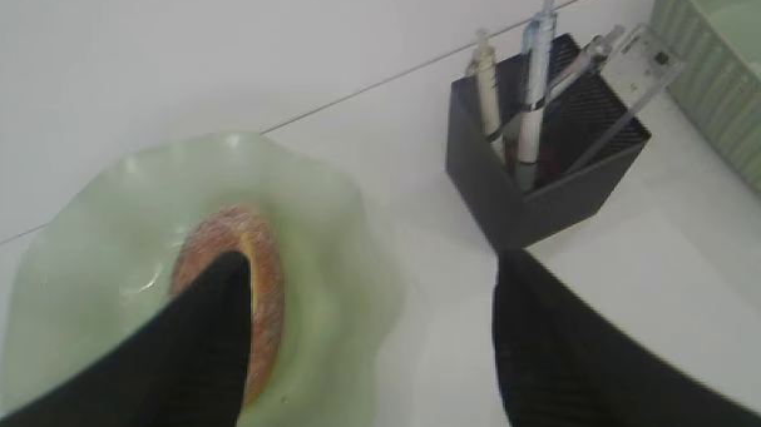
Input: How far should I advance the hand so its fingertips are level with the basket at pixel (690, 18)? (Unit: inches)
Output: 10.1 in
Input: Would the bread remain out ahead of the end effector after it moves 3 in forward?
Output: Yes
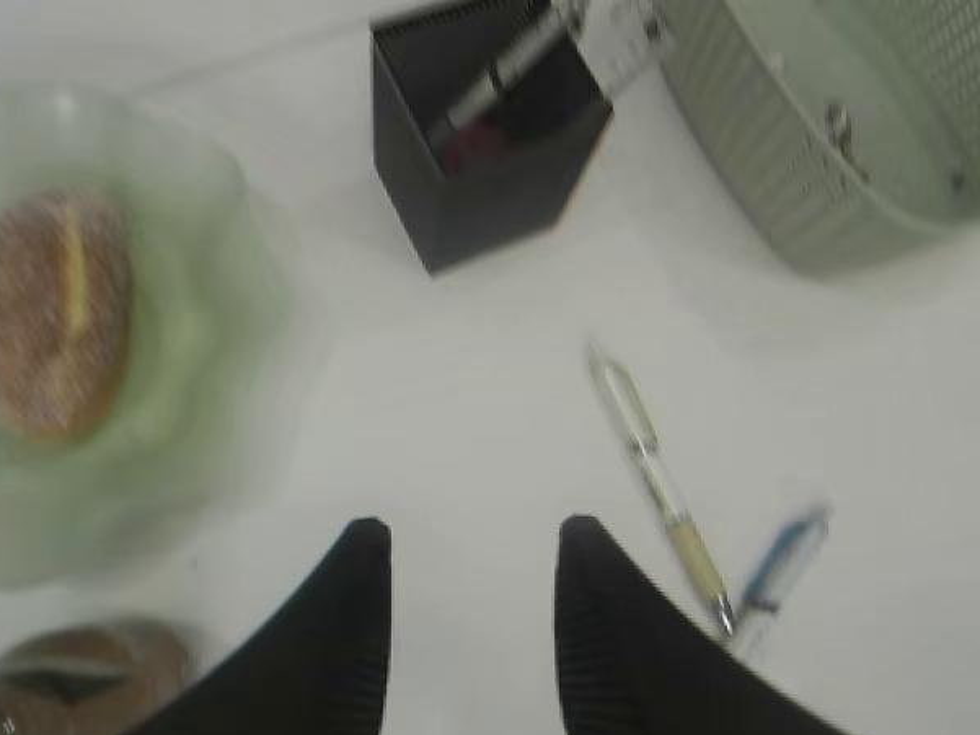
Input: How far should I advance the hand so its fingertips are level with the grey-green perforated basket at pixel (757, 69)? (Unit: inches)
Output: 10.2 in
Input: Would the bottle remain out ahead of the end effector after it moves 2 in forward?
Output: Yes
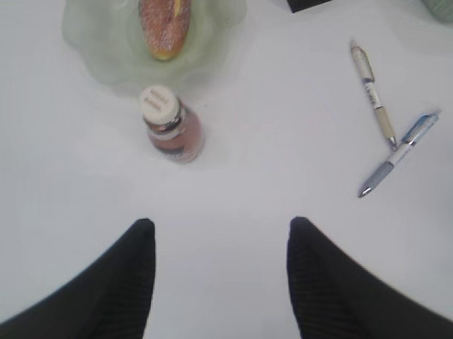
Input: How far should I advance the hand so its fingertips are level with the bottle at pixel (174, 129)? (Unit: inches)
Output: 8.6 in
